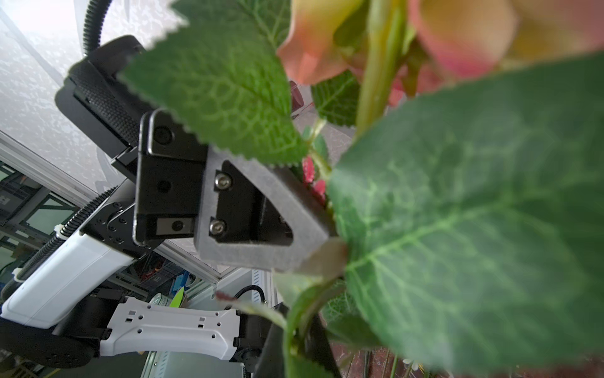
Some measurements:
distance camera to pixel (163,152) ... 96 mm
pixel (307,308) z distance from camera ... 73 mm
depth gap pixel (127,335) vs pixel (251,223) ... 194 mm
